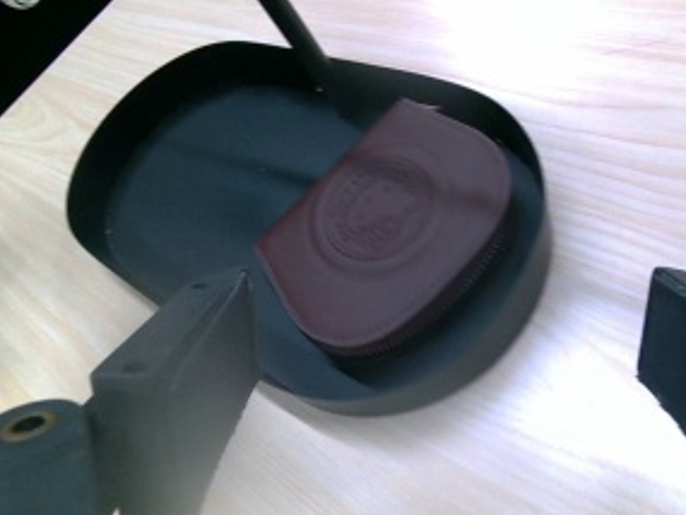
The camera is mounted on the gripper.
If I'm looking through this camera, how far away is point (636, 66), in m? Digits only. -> 0.230
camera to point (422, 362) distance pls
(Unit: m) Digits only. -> 0.202
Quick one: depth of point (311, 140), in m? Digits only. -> 0.299
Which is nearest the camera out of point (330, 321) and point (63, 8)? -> point (330, 321)
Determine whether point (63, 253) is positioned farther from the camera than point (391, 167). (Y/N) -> Y
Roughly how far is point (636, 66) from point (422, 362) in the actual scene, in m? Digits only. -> 0.170
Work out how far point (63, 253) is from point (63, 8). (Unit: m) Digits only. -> 0.354
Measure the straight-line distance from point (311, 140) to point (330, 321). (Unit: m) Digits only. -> 0.132
